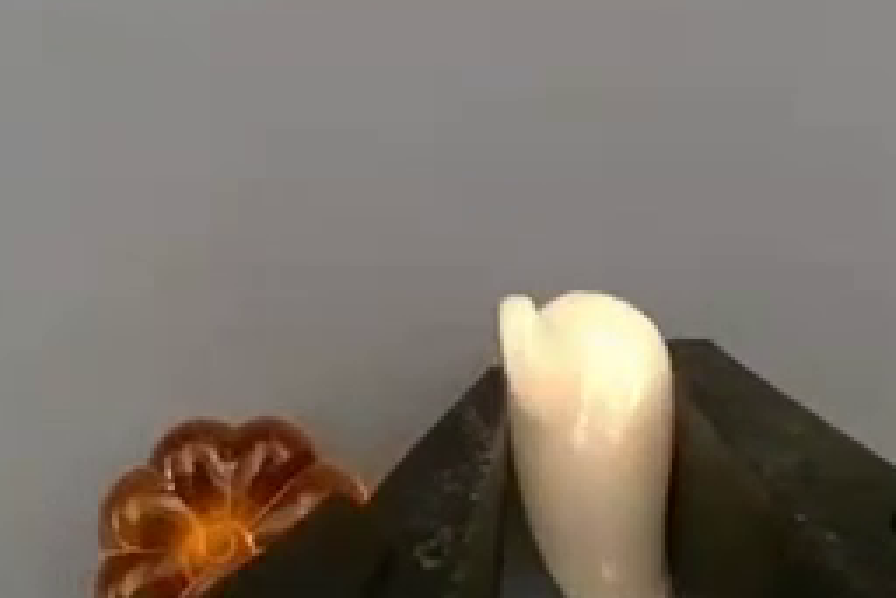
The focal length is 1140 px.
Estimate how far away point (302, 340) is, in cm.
11.4
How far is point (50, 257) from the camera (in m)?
0.115
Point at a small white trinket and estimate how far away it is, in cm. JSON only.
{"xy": [593, 442], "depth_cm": 9.7}
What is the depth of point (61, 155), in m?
0.119
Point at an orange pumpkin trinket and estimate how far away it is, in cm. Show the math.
Position in the image: (218, 515)
Edges: (100, 566), (310, 439)
Size in pixels = sqrt((310 - 100)^2 + (566 - 439)^2) = 245 px
Actual size ≈ 2.1 cm
Distance from the camera = focal length * actual size / size in pixels = 1140 * 2.1 / 245 = 9.8 cm
